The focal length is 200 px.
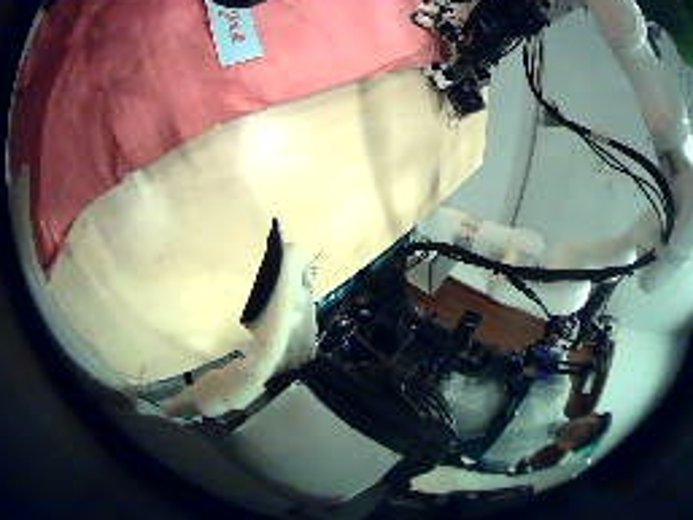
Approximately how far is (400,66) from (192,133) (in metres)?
0.258

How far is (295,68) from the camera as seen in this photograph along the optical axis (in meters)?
0.121

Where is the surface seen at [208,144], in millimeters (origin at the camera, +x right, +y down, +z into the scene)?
(-125, -84, 142)

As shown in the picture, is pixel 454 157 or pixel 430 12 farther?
pixel 454 157

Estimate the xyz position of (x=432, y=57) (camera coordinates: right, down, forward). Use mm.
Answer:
(137, -309, 193)

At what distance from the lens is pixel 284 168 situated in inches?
7.78

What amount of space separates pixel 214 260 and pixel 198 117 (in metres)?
0.147

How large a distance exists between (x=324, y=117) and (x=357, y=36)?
0.332 feet

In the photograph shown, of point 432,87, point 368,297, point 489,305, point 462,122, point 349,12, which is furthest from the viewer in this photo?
point 489,305

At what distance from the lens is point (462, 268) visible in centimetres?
164.3

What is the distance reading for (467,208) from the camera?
1.242m

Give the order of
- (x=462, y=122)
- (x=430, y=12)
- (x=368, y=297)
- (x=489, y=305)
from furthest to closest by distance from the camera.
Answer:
(x=489, y=305) > (x=368, y=297) > (x=462, y=122) > (x=430, y=12)

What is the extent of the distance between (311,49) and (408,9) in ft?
0.632

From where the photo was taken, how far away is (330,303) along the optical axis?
479 mm

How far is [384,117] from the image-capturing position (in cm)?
22.9

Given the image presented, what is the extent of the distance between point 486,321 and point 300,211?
1.698 metres

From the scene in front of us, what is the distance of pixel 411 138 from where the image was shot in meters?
0.287

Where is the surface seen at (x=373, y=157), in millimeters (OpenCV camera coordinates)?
(36, -140, 261)

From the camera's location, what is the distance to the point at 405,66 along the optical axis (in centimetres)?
17.9

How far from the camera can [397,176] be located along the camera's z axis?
0.317 meters

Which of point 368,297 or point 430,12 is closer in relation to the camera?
point 430,12

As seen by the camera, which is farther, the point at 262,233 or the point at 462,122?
the point at 462,122

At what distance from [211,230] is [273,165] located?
0.092 meters
